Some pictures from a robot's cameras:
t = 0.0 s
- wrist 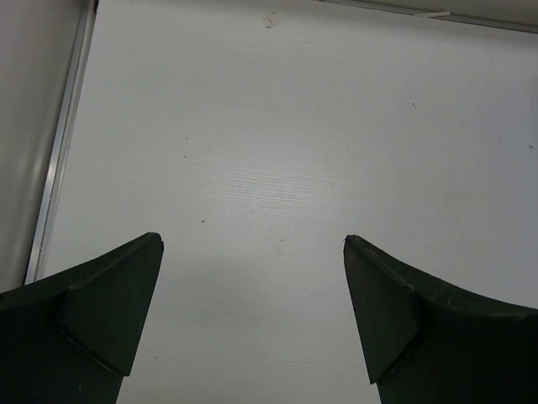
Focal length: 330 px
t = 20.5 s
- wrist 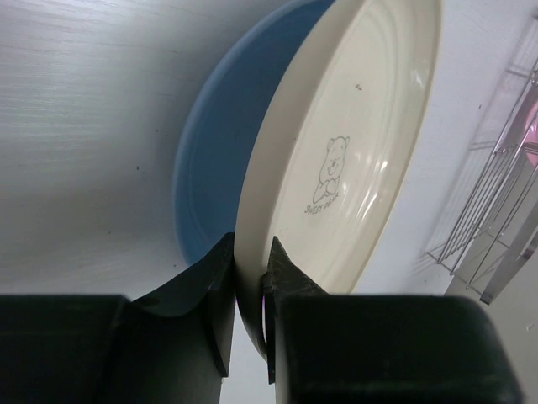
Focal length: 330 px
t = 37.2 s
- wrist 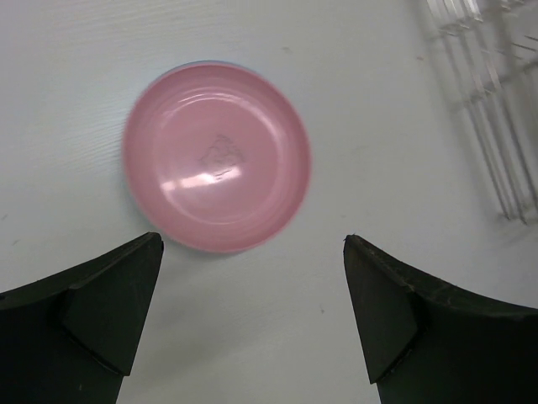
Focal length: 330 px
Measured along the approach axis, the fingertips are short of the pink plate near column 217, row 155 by 196 millimetres.
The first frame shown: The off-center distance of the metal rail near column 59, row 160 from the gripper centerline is 279 millimetres to the left.
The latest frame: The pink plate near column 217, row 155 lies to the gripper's left.
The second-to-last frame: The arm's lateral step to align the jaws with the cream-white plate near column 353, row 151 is 62 millimetres to the right.
